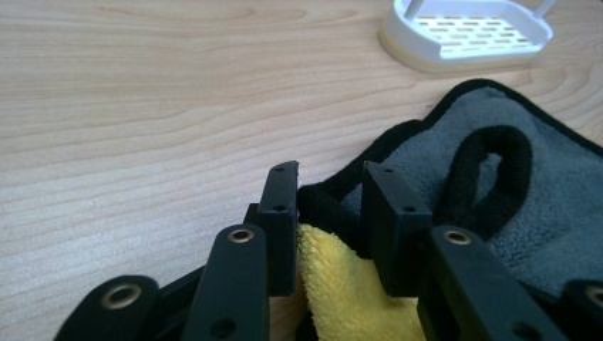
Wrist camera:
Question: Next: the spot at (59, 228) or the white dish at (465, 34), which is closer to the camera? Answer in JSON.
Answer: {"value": "spot at (59, 228)"}

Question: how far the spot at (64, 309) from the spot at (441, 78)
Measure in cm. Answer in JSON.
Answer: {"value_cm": 25.5}

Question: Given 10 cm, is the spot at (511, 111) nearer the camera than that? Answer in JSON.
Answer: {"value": false}

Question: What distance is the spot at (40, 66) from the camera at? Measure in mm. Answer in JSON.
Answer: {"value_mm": 155}

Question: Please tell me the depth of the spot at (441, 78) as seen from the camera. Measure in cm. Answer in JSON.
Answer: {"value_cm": 23.4}

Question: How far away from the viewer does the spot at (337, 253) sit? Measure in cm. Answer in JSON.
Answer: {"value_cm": 9.2}

